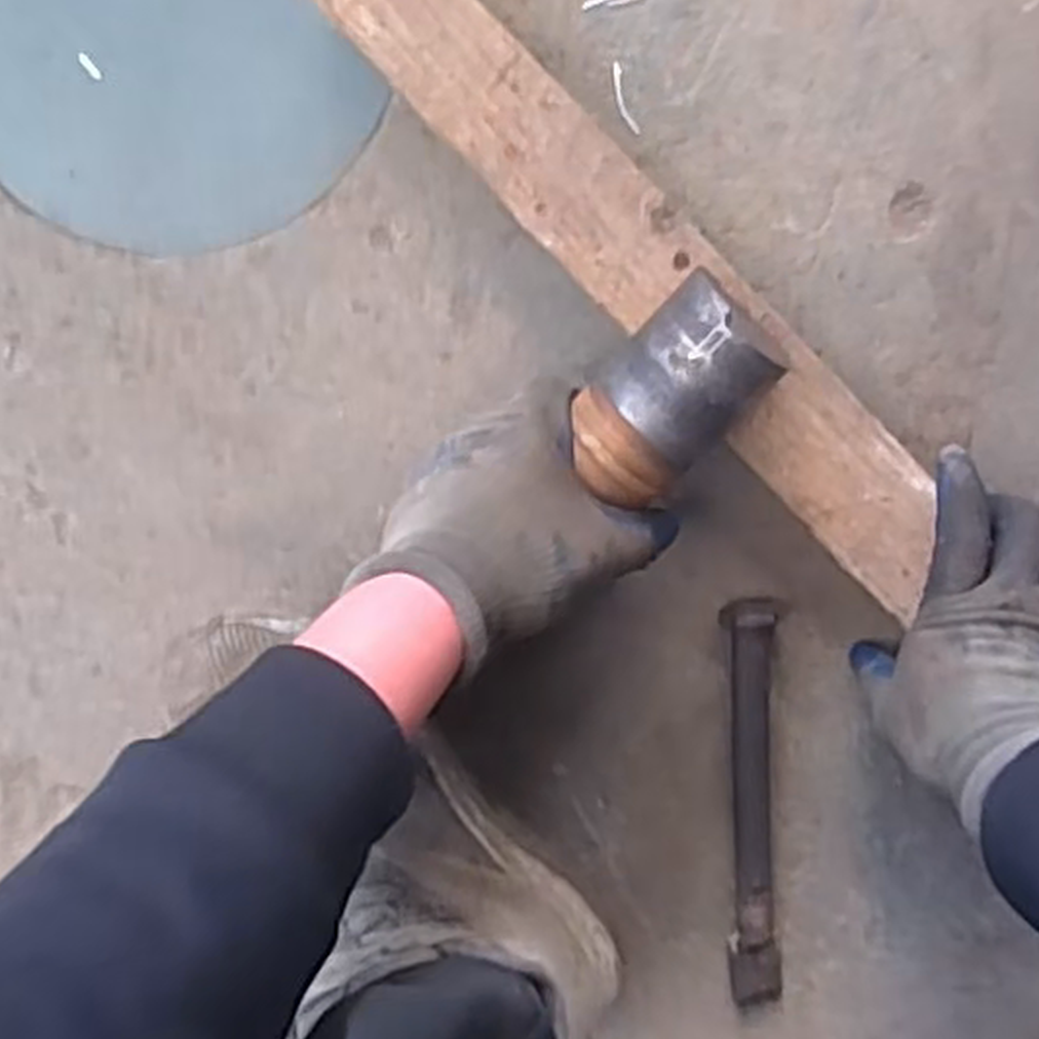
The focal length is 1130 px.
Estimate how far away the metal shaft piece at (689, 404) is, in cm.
53.2
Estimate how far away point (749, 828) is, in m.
0.595
